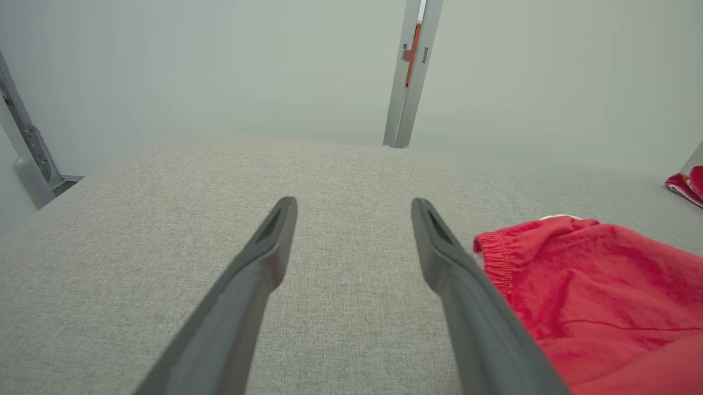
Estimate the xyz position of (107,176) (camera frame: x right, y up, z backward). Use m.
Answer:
(-0.305, 0.026, -0.334)

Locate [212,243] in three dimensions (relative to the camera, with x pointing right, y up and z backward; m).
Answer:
(-0.124, -0.041, -0.248)

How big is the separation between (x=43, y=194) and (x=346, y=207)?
2.513ft

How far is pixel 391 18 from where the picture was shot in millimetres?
626

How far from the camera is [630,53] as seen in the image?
0.682 meters

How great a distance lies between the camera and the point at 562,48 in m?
0.672

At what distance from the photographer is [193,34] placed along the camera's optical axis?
2.037 ft

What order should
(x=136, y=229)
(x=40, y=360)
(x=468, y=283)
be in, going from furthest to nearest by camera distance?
1. (x=136, y=229)
2. (x=40, y=360)
3. (x=468, y=283)

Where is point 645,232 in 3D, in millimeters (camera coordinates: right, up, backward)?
(355, -42, -330)

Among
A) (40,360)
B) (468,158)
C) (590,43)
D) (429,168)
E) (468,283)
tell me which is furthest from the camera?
(590,43)

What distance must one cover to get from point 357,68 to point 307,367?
0.664 metres

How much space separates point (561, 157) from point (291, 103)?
810 millimetres

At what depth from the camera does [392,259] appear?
252 mm

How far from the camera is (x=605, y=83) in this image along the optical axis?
72.2 cm

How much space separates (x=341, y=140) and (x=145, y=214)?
1.877ft

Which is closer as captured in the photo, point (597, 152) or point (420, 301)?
point (420, 301)

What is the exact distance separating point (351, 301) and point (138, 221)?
22.0 centimetres

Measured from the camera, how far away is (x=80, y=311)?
0.187 m

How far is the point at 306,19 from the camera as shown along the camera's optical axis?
0.618 metres

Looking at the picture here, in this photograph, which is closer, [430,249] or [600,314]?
[430,249]

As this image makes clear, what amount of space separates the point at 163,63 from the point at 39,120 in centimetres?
42.0

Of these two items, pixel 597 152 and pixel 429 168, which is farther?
pixel 597 152

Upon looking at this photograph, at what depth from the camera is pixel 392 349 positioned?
19.2 centimetres
